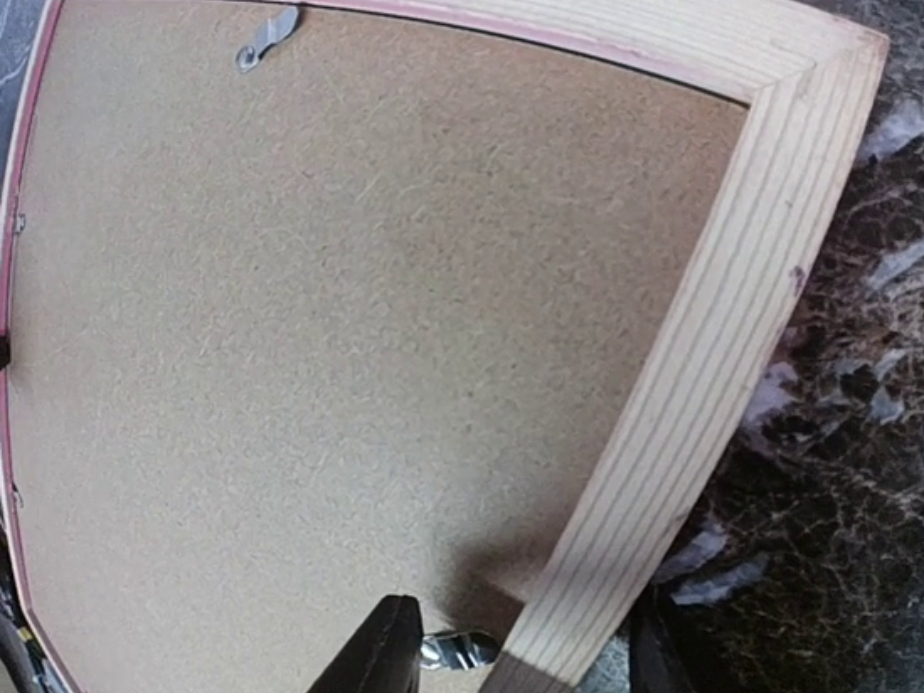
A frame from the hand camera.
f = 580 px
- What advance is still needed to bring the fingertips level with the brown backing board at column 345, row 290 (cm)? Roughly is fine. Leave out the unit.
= 4
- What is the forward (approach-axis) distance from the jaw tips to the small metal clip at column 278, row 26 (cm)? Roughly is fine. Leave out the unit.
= 7
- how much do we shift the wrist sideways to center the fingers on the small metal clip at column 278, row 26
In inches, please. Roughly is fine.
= left 2
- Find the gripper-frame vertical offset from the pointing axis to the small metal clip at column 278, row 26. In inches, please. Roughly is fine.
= up 4
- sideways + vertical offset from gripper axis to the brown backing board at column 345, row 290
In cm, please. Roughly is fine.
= left 4, then up 5
